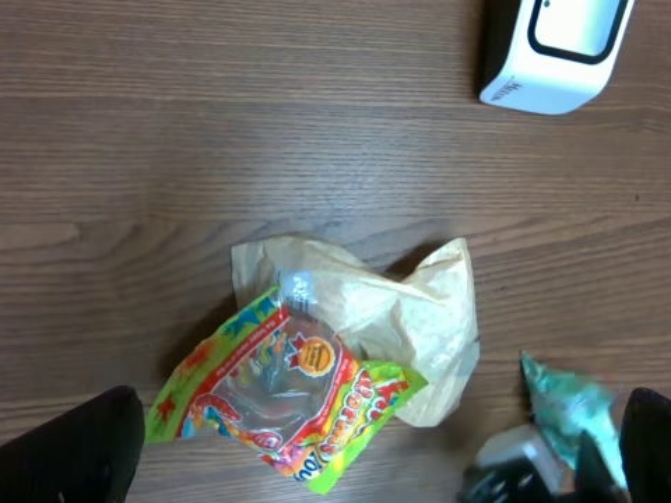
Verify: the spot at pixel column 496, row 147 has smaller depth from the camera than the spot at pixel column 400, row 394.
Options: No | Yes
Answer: No
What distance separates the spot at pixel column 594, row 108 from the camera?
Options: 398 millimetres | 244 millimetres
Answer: 398 millimetres
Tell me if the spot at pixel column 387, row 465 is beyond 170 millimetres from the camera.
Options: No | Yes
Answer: Yes
